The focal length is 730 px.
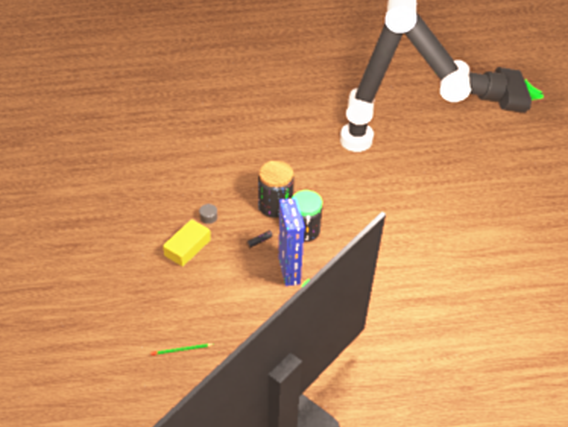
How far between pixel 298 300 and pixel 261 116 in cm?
103.1

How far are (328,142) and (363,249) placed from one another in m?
0.80

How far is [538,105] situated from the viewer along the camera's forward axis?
6.916ft

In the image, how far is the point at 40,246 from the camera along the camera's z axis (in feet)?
5.63

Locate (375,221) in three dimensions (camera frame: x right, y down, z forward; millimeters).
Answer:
(150, 13, 1223)

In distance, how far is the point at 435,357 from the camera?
153.1 centimetres

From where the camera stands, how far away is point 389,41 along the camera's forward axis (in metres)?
1.74

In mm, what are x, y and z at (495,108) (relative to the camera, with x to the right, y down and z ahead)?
(579, -285, 2097)

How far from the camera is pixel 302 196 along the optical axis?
1.70 m

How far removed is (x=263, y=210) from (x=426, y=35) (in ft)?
1.77

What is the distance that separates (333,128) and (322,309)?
0.90m

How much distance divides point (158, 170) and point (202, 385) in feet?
3.26

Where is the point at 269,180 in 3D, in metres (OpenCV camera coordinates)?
(-0.034, -0.077, 1.715)

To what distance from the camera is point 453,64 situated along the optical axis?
1.73 metres

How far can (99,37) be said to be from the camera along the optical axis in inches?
91.63

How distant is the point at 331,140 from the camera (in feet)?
6.55

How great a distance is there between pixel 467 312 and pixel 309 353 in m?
0.48

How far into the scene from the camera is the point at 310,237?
1.73 meters
